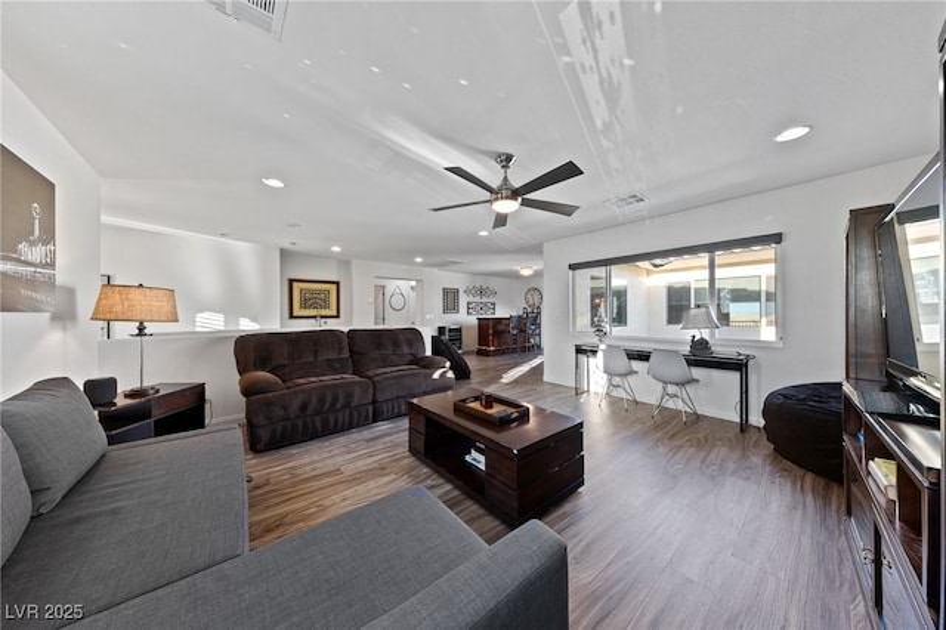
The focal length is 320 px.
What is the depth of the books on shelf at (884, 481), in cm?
108.8
